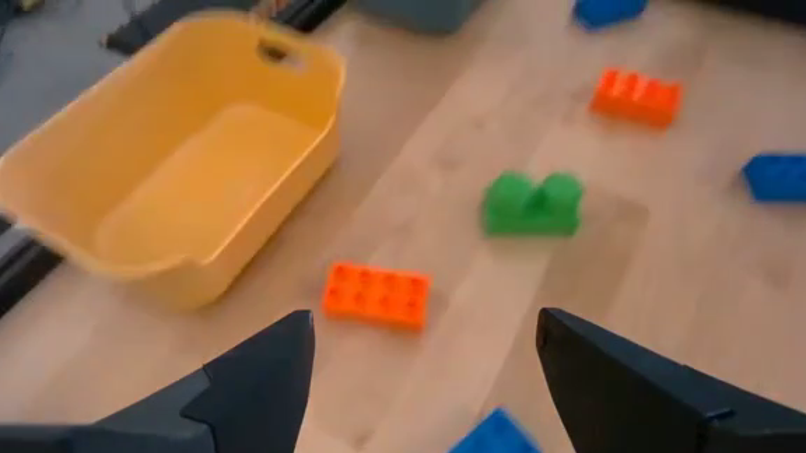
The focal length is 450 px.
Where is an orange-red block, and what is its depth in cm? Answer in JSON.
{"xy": [372, 294], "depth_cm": 28.2}
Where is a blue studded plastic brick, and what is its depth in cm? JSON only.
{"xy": [787, 176], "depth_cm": 31.6}
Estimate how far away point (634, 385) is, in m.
0.071
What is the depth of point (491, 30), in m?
0.443
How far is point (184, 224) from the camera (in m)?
0.332
